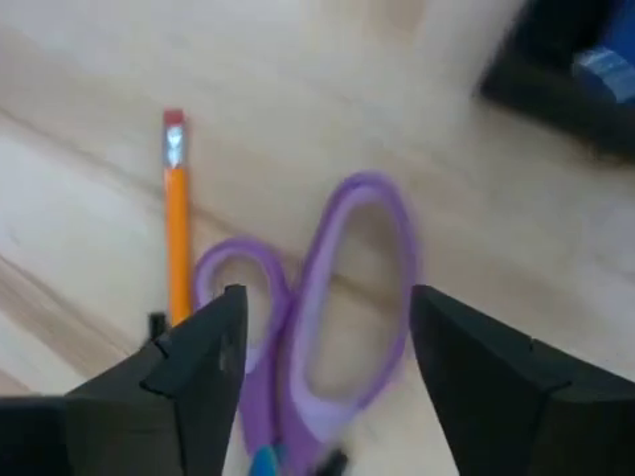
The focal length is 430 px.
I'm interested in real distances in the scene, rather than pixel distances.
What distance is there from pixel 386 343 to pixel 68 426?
0.122 meters

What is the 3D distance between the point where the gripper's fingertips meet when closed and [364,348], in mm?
43

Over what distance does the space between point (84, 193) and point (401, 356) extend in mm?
133

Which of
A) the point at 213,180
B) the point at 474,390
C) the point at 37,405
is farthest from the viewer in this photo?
the point at 213,180

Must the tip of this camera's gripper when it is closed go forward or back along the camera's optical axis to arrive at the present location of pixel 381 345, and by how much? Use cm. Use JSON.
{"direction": "forward", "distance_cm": 3.6}

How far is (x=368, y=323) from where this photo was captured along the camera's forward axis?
0.479 feet

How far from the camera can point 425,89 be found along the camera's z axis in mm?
140

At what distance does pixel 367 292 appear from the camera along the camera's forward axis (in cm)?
14.6

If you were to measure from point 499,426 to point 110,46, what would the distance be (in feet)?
0.569

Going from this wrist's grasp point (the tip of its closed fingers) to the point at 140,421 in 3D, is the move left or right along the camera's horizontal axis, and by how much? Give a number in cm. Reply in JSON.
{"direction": "left", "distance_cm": 2.4}

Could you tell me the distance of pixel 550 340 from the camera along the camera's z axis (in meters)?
0.137

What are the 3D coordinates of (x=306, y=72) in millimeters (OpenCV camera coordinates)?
(-4, -56, 146)

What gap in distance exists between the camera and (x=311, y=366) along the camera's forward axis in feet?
0.492

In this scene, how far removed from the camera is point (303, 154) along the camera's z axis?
5.81 inches

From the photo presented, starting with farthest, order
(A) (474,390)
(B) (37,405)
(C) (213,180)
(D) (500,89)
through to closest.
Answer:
(C) (213,180) → (D) (500,89) → (A) (474,390) → (B) (37,405)

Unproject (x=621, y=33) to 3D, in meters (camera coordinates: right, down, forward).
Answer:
(0.072, -0.048, 0.105)

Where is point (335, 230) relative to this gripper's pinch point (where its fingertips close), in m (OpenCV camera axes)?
(0.000, -0.021, 0.036)

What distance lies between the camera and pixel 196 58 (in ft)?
0.503

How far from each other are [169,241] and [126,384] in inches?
3.94

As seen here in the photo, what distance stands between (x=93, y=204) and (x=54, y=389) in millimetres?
78

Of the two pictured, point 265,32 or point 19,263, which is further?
point 19,263

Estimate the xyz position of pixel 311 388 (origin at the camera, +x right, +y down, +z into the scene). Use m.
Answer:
(-0.002, 0.052, 0.150)

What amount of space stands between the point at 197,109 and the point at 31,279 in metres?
0.099

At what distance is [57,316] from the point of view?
0.551 feet

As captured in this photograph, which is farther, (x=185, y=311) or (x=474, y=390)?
(x=185, y=311)

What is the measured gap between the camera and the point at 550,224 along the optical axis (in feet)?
0.444
